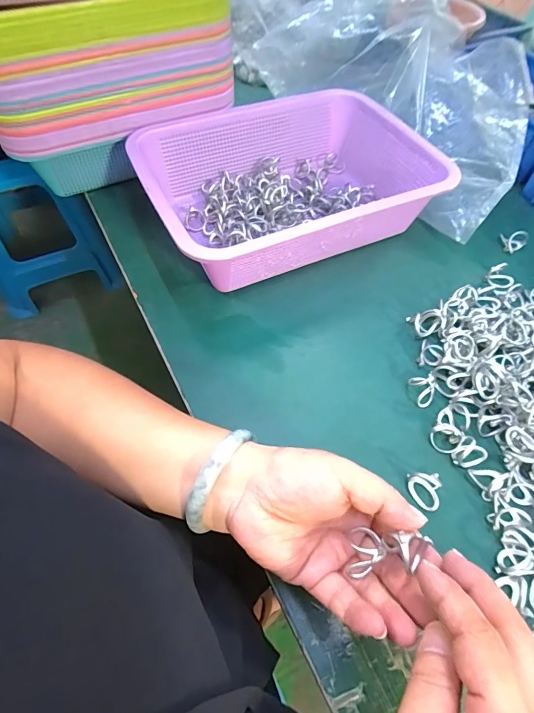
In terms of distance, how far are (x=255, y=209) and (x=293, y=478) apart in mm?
334

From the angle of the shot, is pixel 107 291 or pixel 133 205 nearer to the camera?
pixel 133 205

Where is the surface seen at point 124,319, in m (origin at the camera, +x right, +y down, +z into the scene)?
(-0.525, -0.138, 1.411)

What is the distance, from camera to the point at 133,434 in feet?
0.803

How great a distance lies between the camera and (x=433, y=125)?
1.499 feet

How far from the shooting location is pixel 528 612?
25.1 cm

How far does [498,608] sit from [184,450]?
0.181m

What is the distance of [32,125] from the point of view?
0.366 meters

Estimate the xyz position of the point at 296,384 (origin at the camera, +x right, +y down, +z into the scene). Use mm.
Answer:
(27, 25, 345)

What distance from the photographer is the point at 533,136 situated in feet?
1.579

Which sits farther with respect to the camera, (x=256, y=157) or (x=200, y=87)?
(x=256, y=157)

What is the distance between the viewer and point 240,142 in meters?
0.469

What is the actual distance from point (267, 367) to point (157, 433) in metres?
0.137

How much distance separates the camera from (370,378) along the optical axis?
0.347m

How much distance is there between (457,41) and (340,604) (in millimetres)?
704

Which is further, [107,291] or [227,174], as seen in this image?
[107,291]

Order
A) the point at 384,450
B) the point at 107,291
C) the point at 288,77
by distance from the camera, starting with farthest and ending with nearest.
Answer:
the point at 107,291 → the point at 288,77 → the point at 384,450

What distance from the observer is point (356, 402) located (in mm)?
335

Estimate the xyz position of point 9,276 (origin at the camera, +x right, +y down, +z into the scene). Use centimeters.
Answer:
(-78.9, -24.5, 117.2)

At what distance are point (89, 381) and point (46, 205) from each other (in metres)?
1.342

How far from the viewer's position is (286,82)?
1.866ft

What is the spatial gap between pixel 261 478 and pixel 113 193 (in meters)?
0.434

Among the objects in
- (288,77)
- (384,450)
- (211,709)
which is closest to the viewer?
(211,709)
